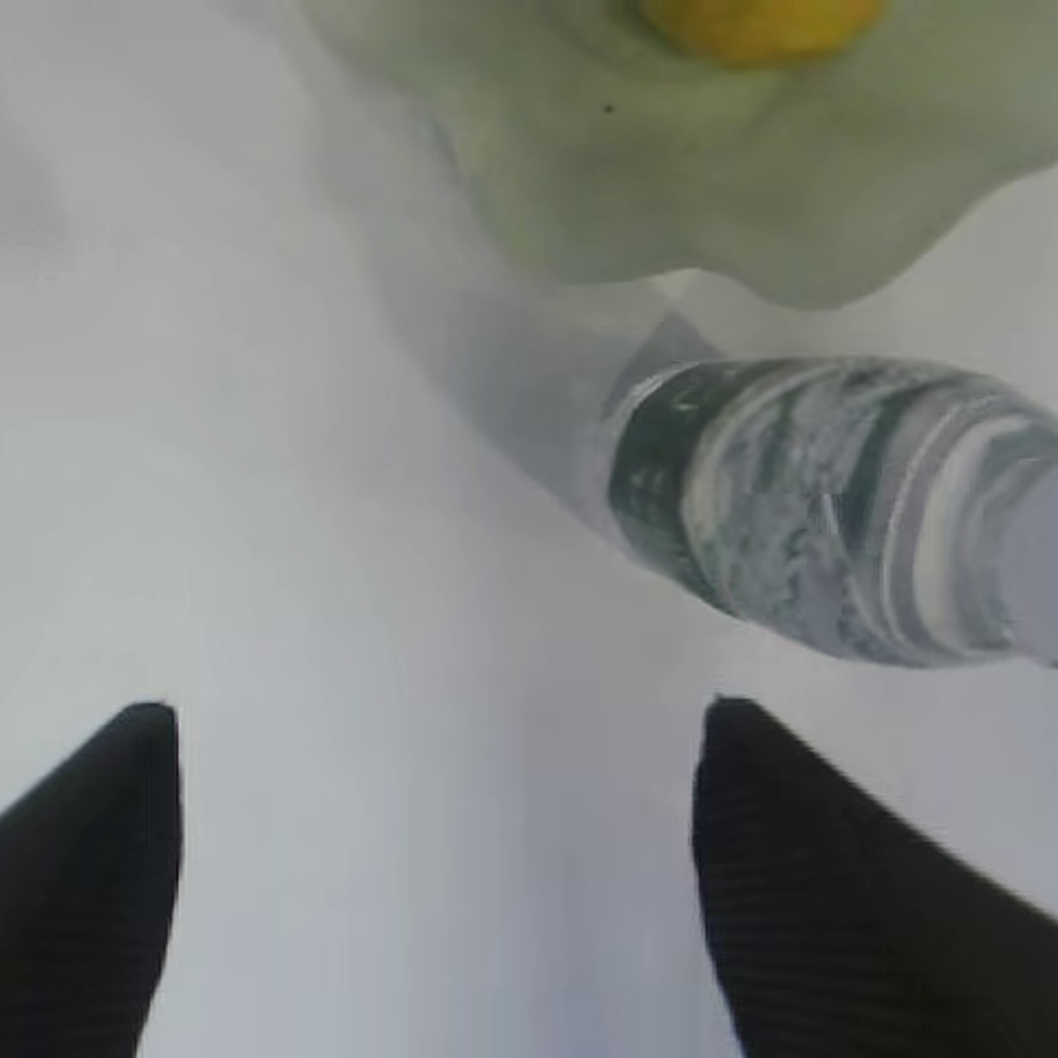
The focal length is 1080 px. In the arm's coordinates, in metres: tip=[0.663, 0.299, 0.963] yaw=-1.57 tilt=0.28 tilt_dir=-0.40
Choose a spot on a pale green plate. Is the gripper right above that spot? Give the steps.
Pale green plate: pixel (618, 159)
Spot straight below the gripper: (359, 536)
Error right in the picture: about 0.071 m
Error up in the picture: about 0.104 m
Picture right, in the arm's axes = (cos(yaw), sin(yaw)) = (cos(-1.57), sin(-1.57)) = (0.001, -1.000)
Picture up, in the arm's axes = (-sin(yaw), cos(yaw)) = (1.000, 0.001)
Move = error right * picture right + error up * picture up = 0.071 * (0.001, -1.000) + 0.104 * (1.000, 0.001) = (0.104, -0.071) m
Goal = tip + move = (0.663, 0.299) + (0.104, -0.071) = (0.767, 0.228) m
Length of the move = sqrt(0.104^2 + (-0.071)^2) = 0.126 m
Lined up (within 0.02 m)? 0.126 >= 0.02, so no
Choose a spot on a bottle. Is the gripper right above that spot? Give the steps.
Bottle: pixel (891, 512)
Spot straight below the gripper: (359, 536)
Error right in the picture: about 0.079 m
Error up in the picture: about 0.023 m
Picture right, in the arm's axes = (cos(yaw), sin(yaw)) = (cos(-1.57), sin(-1.57)) = (0.001, -1.000)
Picture up, in the arm's axes = (-sin(yaw), cos(yaw)) = (1.000, 0.001)
Move = error right * picture right + error up * picture up = 0.079 * (0.001, -1.000) + 0.023 * (1.000, 0.001) = (0.023, -0.079) m
Goal = tip + move = (0.663, 0.299) + (0.023, -0.079) = (0.686, 0.220) m
Length of the move = sqrt(0.023^2 + (-0.079)^2) = 0.082 m
Lined up (within 0.02 m)? 0.082 >= 0.02, so no
